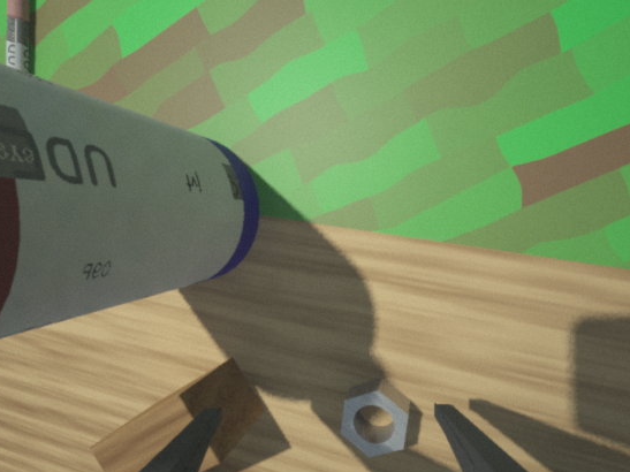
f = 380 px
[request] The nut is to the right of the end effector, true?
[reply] yes
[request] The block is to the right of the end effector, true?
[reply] no
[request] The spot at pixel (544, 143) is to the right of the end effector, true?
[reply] yes
